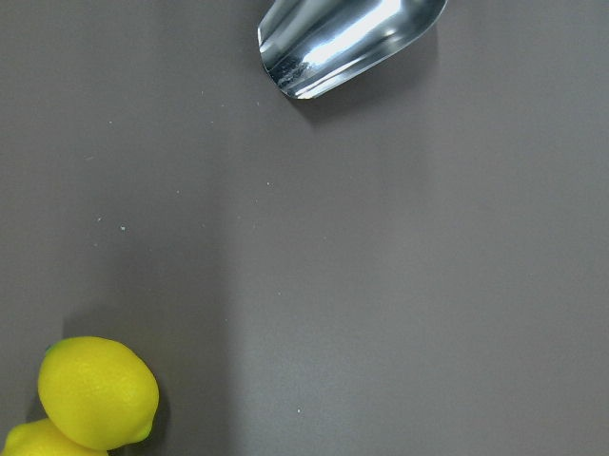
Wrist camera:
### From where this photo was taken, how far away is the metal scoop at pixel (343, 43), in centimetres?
32.2 centimetres

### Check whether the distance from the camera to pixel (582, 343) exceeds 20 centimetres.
yes

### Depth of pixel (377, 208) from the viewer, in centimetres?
34.4 centimetres

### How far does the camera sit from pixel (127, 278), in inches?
13.6 inches

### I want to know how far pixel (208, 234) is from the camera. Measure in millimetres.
344 millimetres

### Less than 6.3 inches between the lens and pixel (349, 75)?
no

